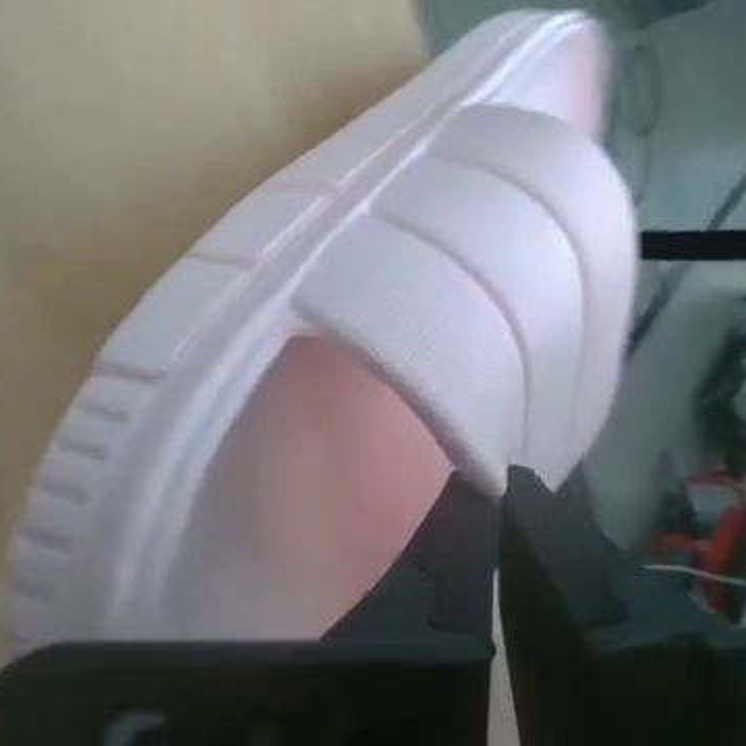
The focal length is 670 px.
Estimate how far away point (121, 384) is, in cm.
8.7
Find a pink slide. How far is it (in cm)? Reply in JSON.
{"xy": [367, 349], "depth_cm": 9.5}
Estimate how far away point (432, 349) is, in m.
0.097
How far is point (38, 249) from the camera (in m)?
0.143
